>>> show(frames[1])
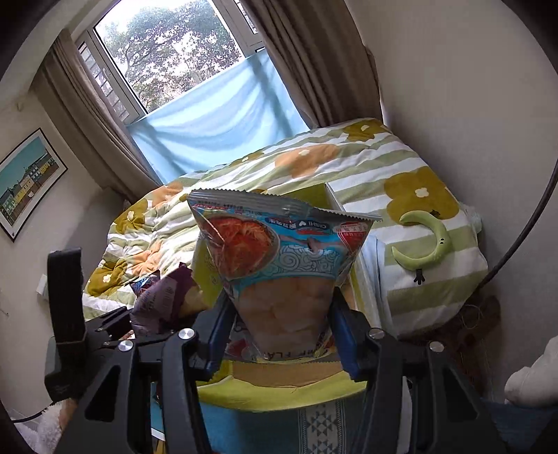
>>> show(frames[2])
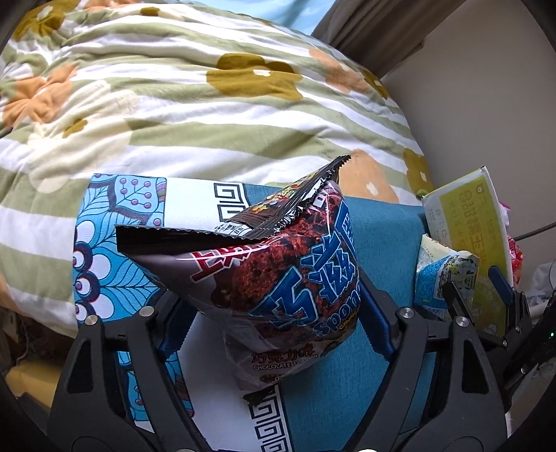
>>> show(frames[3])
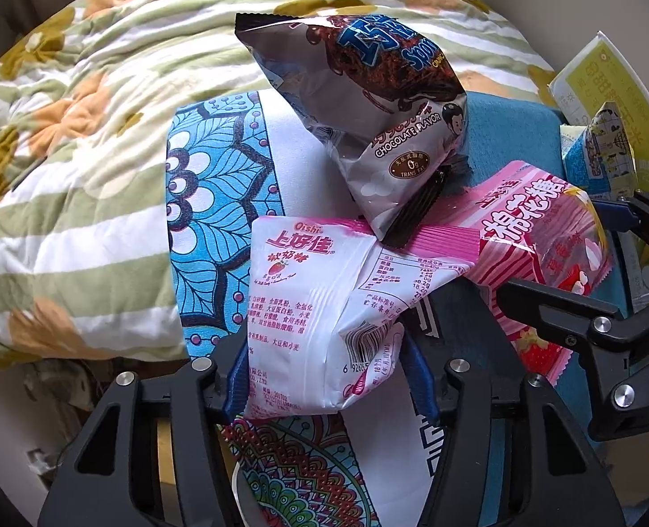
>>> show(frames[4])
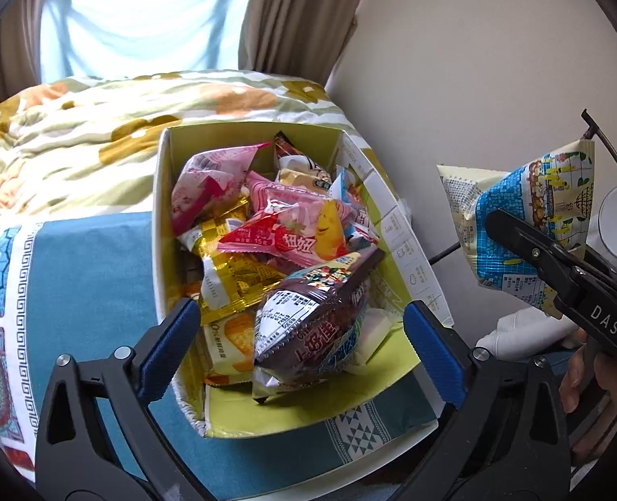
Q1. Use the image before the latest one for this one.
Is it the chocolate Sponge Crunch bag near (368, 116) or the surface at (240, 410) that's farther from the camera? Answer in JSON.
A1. {"estimate": "chocolate Sponge Crunch bag near (368, 116)"}

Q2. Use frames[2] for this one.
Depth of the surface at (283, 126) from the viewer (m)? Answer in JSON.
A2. {"estimate_m": 0.428}

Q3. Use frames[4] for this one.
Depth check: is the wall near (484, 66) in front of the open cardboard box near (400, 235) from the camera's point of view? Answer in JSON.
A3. {"estimate": false}

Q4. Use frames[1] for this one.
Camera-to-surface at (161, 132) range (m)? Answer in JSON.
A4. {"estimate_m": 1.301}

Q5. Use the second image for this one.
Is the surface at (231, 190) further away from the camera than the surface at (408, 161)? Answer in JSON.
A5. {"estimate": false}

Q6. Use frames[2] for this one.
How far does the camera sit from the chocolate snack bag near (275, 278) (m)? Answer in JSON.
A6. {"estimate_m": 0.060}

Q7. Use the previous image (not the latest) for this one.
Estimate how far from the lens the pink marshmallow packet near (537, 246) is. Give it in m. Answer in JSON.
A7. {"estimate_m": 0.089}

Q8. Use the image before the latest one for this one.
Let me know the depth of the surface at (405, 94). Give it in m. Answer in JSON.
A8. {"estimate_m": 0.093}

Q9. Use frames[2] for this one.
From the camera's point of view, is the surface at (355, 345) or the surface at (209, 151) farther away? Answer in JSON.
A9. {"estimate": "surface at (209, 151)"}

